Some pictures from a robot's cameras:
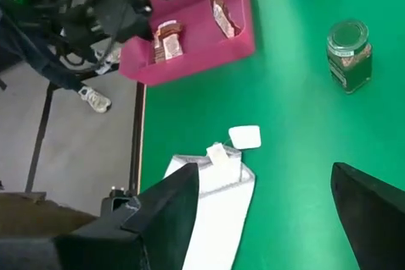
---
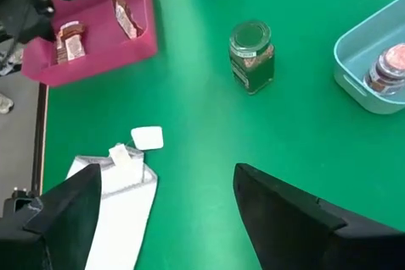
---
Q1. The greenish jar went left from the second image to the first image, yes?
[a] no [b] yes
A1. [a] no

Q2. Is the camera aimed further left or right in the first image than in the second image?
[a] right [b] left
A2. [b] left

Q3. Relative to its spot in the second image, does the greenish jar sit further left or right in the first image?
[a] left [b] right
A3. [b] right

